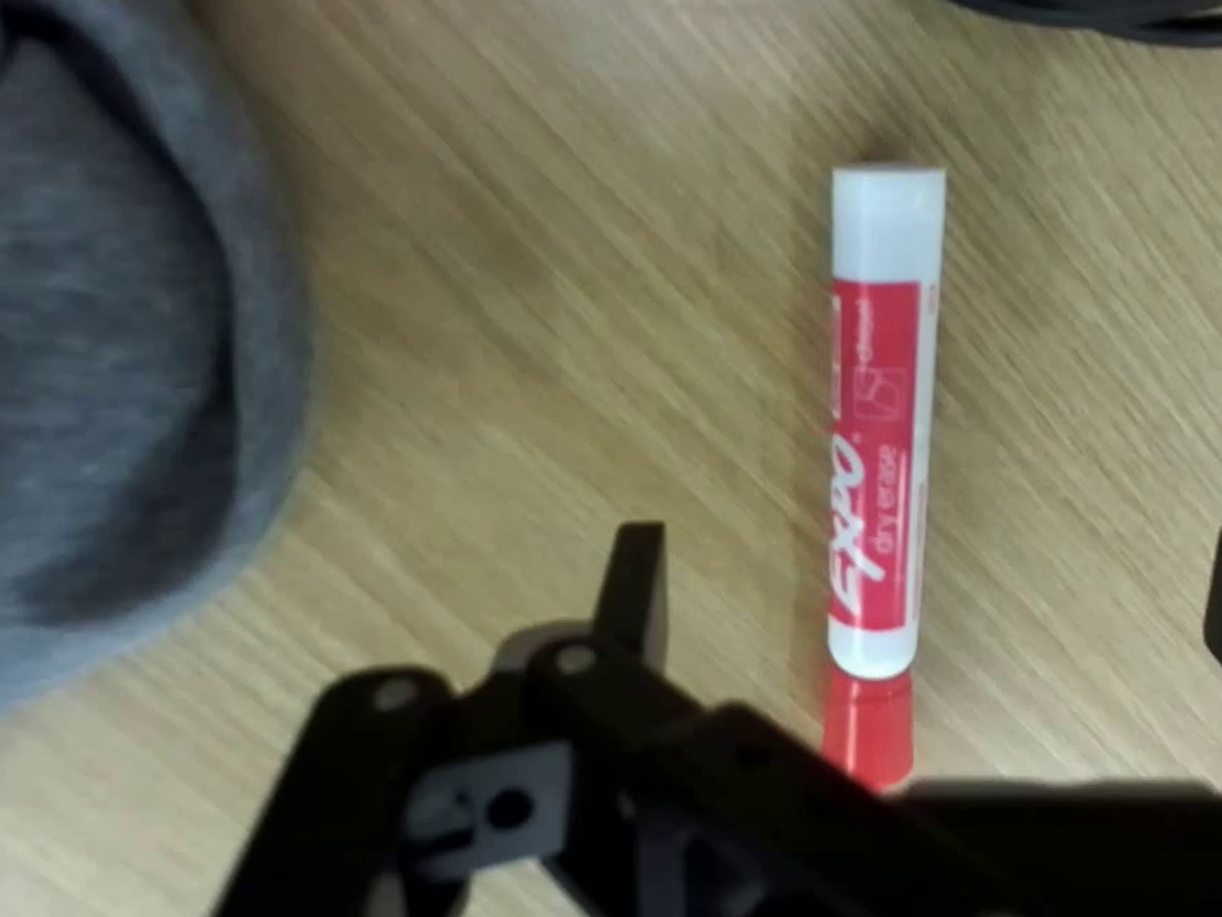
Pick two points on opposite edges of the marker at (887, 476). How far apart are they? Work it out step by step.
Actual span ≈ 1.6 cm
Edges: (832, 476), (927, 477)
Span in pixels = √((927 - 832)² + (477 - 476)²) = 95 px
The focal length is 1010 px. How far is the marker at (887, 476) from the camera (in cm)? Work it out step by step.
Depth = focal length × actual span / span in pixels = 1010 × 1.6 / 95 = 17.0 cm
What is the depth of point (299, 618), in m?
0.189
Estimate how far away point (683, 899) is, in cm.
9.9
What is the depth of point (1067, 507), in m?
0.196
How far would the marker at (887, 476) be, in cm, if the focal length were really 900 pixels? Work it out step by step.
Depth = focal length × actual span / span in pixels = 900 × 1.6 / 95 = 15.2 cm
